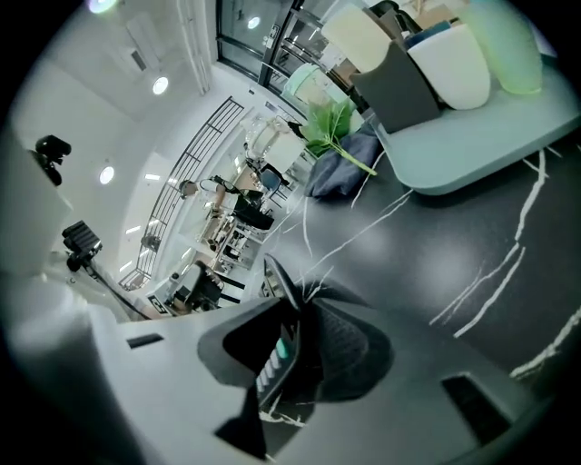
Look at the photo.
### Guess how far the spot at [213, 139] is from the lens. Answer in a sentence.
From where the picture was taken, the spot at [213, 139] is about 12 feet away.

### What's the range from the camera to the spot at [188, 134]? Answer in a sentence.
The spot at [188, 134] sits 11 feet from the camera.

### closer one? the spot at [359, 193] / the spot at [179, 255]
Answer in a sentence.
In the comparison between the spot at [359, 193] and the spot at [179, 255], the closer to the camera is the spot at [359, 193].

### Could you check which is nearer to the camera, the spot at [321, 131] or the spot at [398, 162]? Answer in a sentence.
Comparing the spot at [321, 131] and the spot at [398, 162], the smaller distance from the camera belongs to the spot at [398, 162].

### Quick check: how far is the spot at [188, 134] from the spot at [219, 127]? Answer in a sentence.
distance from the spot at [188, 134] to the spot at [219, 127] is roughly 4 feet

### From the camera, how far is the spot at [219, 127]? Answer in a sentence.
From the look of it, the spot at [219, 127] is 12 feet from the camera.

